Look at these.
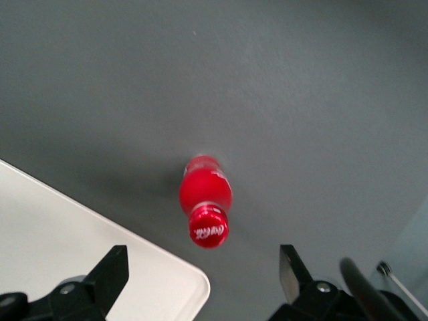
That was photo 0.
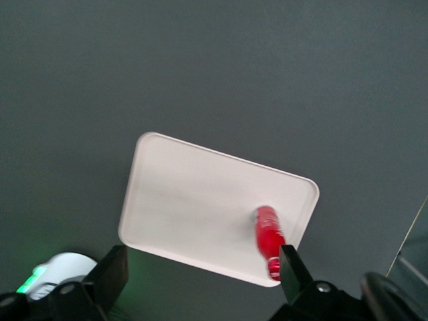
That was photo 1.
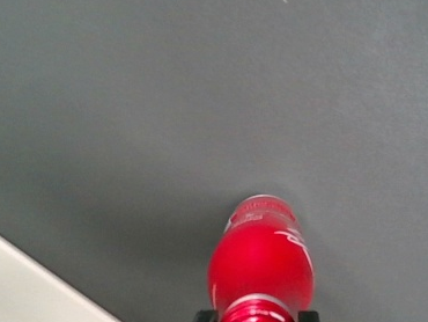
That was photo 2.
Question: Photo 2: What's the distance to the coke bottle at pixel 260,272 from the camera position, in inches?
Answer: 6.6

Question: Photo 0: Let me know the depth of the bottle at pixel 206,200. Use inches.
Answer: 7.6

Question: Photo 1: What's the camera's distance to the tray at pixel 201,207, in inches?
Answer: 21.0

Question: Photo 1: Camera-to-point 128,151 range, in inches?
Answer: 20.2

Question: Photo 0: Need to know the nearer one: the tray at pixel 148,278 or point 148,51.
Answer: point 148,51

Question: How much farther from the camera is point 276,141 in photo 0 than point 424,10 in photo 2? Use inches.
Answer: 1.9

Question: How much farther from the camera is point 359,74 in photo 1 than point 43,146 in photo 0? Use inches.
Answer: 5.6

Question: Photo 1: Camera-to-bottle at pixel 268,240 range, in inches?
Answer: 16.1

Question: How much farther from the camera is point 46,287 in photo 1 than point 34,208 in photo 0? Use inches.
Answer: 6.2

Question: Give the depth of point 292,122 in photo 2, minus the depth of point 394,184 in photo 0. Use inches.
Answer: -2.2

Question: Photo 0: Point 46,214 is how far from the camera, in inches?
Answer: 13.1

